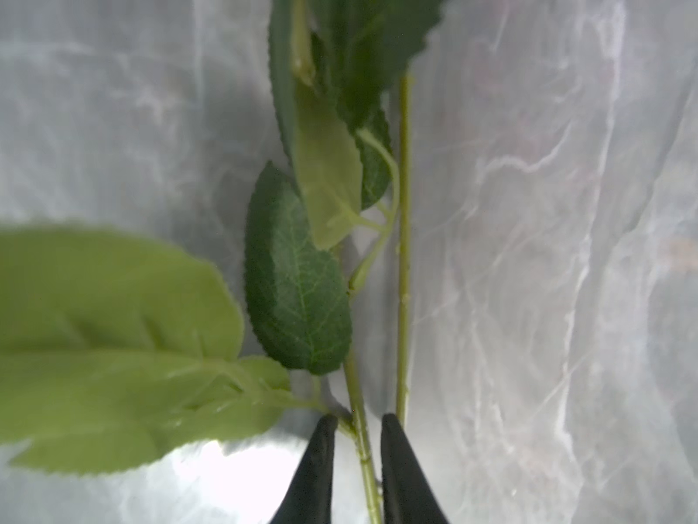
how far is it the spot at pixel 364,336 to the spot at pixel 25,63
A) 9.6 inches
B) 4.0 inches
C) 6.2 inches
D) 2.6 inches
B)
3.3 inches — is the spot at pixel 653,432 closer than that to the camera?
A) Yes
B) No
B)
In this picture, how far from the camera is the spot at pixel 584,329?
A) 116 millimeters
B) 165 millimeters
A)
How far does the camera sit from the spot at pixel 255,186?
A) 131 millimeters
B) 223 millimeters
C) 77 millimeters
C)
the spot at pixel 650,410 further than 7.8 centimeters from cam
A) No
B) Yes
B)
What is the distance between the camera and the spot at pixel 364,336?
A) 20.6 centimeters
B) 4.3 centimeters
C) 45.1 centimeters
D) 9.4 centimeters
D)
